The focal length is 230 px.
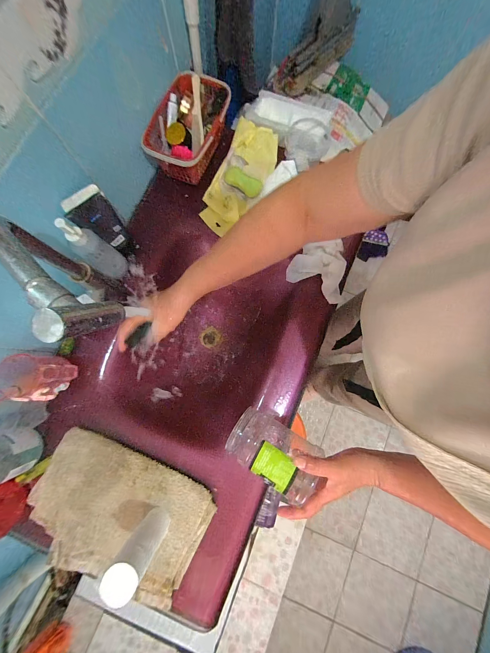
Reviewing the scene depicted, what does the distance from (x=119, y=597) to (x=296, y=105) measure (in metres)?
1.01

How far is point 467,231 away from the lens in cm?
16.5

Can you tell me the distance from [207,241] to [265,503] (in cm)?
64.2

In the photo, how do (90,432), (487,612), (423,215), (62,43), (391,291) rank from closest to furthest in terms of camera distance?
(423,215) < (391,291) < (62,43) < (90,432) < (487,612)

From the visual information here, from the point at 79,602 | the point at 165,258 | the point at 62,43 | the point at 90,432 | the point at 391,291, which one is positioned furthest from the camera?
the point at 79,602

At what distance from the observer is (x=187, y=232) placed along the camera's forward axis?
1.944ft

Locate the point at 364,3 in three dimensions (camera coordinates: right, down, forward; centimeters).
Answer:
(33.1, -89.5, 64.7)

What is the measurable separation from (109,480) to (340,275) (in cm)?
61.5

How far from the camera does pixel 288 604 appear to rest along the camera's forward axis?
109.9cm

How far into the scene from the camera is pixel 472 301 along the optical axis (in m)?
0.17

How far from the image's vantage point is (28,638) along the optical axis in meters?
0.80

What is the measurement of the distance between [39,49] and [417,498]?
0.75 meters

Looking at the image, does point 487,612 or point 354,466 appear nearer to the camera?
point 354,466

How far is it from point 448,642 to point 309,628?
0.63m

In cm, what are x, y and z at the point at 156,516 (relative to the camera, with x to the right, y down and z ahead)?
(-16.5, 35.4, 43.6)

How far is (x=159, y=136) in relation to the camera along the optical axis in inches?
19.99

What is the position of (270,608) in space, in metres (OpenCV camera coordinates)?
(0.096, 1.079, 0.895)

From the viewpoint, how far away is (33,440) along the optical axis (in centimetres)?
43.8

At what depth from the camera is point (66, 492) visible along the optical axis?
1.429 ft

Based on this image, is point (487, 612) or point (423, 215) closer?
point (423, 215)

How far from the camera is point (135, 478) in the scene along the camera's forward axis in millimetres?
447

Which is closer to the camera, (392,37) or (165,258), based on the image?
(165,258)

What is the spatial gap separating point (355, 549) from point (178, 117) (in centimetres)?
186.3
